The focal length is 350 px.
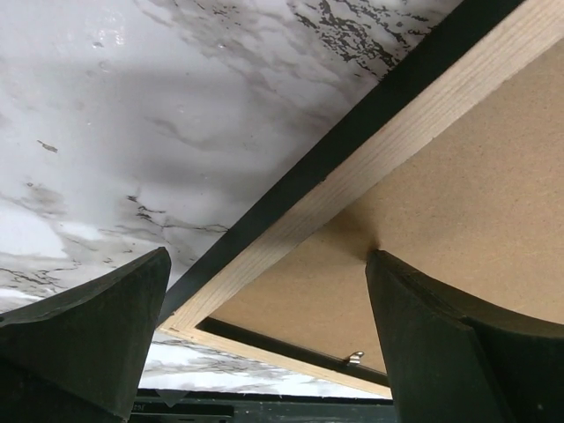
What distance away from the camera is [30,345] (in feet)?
0.218

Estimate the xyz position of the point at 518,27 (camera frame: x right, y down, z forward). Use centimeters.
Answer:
(5.9, -4.7, 8.5)

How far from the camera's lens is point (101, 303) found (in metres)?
0.092

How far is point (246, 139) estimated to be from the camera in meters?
0.121

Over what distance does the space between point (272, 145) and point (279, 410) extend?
0.312 metres

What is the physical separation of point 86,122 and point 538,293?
0.753ft

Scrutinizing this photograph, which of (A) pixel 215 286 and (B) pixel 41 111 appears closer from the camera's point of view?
(B) pixel 41 111

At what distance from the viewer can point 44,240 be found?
0.154m

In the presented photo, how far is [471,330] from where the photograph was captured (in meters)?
0.068

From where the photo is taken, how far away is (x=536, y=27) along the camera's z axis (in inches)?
3.37

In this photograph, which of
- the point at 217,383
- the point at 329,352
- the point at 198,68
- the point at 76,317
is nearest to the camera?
the point at 76,317

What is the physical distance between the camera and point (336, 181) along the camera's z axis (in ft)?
0.382

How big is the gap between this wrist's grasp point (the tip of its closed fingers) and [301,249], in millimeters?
15

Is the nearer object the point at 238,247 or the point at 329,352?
the point at 238,247

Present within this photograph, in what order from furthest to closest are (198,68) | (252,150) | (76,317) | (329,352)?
(329,352), (252,150), (198,68), (76,317)

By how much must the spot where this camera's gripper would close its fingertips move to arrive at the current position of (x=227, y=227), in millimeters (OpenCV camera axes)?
(-19, -13, 3)

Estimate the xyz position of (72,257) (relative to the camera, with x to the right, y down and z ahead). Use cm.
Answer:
(-10.1, 2.0, 16.4)

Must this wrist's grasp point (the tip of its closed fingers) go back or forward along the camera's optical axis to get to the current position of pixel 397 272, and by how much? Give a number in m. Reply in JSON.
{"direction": "back", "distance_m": 0.036}

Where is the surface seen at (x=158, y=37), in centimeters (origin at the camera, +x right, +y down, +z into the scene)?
(-3.6, -5.0, 9.7)

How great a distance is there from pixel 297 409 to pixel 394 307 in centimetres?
28.7

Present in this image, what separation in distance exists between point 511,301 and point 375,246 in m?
0.101

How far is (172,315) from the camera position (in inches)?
6.55

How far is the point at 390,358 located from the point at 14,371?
0.103 m

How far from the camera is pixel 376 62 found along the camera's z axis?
0.104 meters

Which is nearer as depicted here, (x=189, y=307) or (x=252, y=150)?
(x=252, y=150)

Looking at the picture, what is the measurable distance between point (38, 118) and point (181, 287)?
0.305ft

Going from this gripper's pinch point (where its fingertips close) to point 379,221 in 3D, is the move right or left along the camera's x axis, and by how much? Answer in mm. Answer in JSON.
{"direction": "right", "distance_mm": 45}
